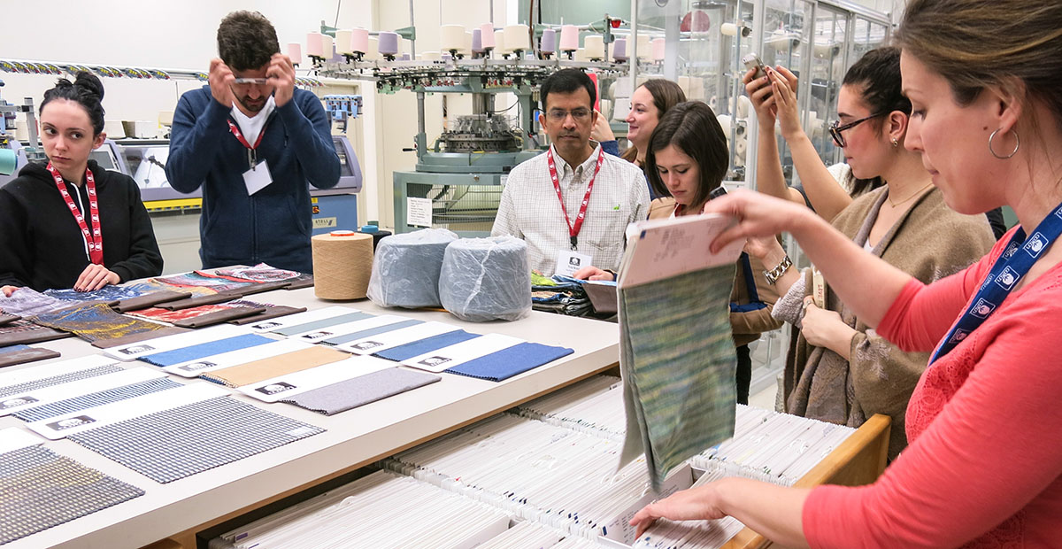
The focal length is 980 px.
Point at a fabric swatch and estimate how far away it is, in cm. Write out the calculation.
Position in the image: (193, 436)
Endpoints: (70, 438), (320, 428)
Apparent span = √((320 - 70)² + (438 - 428)²) = 250 px
True span ≈ 36.0 cm
Distance from the camera = focal length × true span / apparent span = 980 × 36.0 / 250 = 141.1 cm
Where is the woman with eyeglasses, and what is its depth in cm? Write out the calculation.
Position in the image: (870, 220)
Endpoints: (857, 64), (888, 456)
Apparent span = √((888 - 857)² + (456 - 64)²) = 393 px
True span ≈ 74.6 cm
Distance from the camera = focal length × true span / apparent span = 980 × 74.6 / 393 = 186.0 cm
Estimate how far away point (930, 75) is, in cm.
118.7
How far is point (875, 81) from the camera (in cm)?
187.6
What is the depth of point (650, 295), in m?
1.277
